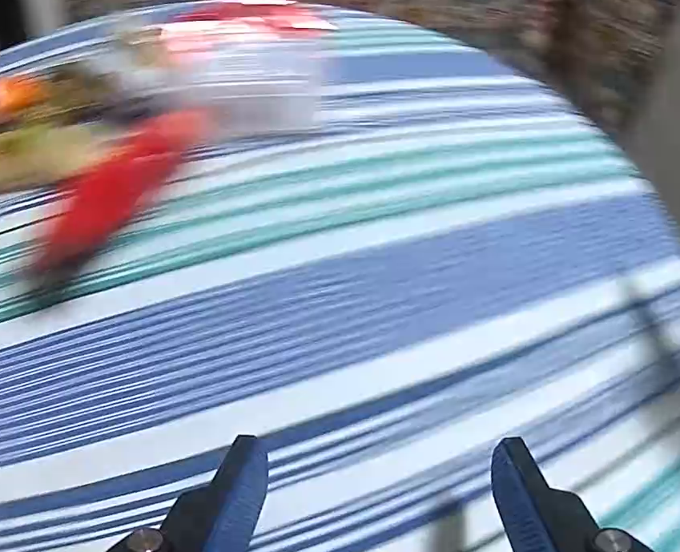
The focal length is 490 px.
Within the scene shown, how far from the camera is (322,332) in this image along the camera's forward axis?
18.6cm

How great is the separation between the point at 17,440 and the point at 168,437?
62 mm

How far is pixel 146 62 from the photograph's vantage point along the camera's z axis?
0.241 metres

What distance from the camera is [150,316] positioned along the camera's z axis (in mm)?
185

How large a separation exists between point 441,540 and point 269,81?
0.231 m

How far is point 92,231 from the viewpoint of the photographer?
191mm

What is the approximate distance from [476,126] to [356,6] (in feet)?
2.354

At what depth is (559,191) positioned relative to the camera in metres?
0.263

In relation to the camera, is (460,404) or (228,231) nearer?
(460,404)

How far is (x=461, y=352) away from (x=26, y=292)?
0.191 metres

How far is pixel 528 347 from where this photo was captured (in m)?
0.185

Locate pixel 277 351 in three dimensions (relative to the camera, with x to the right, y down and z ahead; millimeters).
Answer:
(-23, 28, 179)

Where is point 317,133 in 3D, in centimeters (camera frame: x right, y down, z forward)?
(-1.4, -8.4, 28.1)

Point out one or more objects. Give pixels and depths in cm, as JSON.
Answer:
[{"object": "striped cloth", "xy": [354, 271], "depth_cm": 20.9}]

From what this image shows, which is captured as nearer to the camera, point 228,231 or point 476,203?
point 228,231

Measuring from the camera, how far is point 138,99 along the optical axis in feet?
0.799

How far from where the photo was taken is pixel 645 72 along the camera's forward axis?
0.708 m

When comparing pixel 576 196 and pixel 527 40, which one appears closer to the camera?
pixel 576 196
